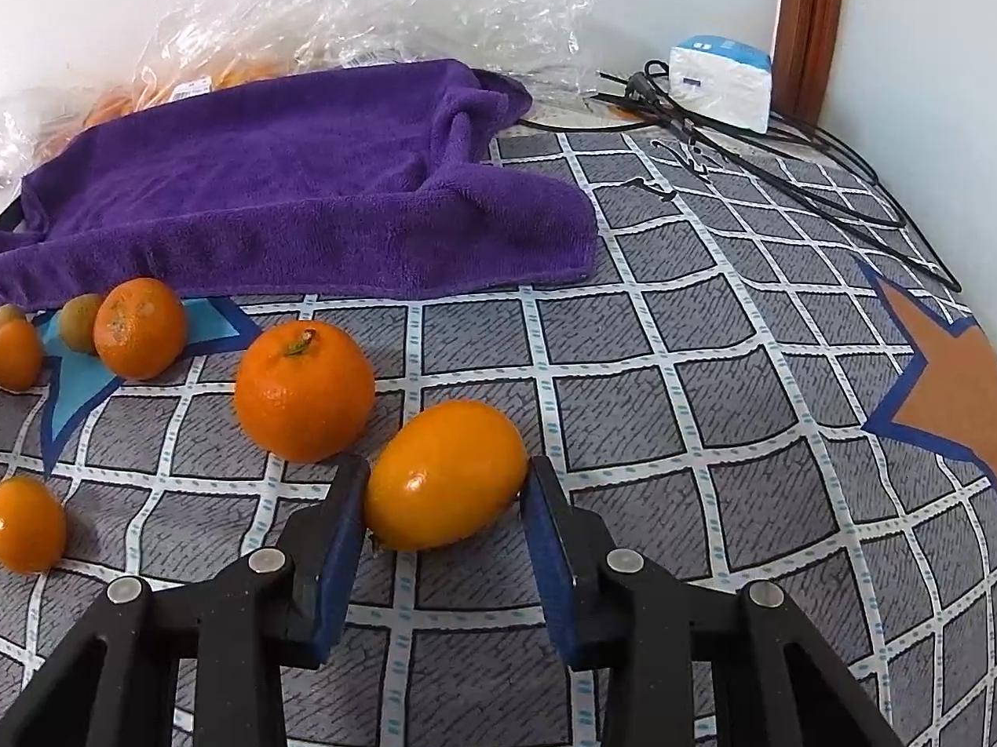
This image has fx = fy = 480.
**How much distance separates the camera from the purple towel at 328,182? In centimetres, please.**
24.4

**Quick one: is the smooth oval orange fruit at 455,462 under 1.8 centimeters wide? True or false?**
false

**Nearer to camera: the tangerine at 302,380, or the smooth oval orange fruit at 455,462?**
smooth oval orange fruit

